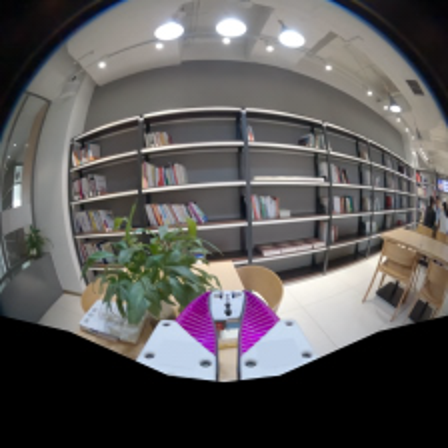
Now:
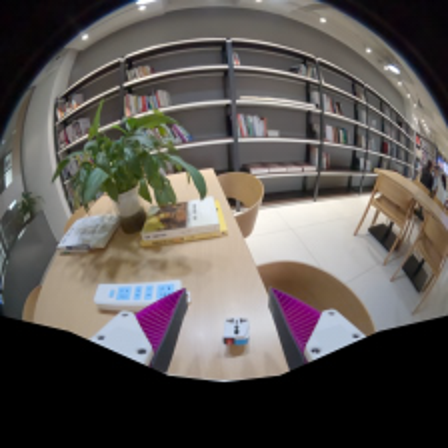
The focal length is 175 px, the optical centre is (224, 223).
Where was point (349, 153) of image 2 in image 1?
[355, 220]
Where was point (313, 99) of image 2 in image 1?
[321, 171]
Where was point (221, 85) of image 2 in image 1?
[235, 161]
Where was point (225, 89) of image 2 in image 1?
[239, 166]
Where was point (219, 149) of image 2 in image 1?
[232, 231]
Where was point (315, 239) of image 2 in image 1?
[325, 313]
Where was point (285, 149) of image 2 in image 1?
[295, 226]
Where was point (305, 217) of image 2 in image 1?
[315, 293]
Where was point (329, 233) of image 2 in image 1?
[338, 305]
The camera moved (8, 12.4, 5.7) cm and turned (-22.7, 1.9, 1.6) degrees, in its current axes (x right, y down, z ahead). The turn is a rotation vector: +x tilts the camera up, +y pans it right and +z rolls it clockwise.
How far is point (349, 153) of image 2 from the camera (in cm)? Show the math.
Same point in image 1: (355, 220)
Lens distortion: too large to triangulate
Depth ≈ 214.4 cm
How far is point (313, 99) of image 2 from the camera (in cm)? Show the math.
Same point in image 1: (321, 171)
Lens distortion: too large to triangulate
Depth ≈ 154.6 cm
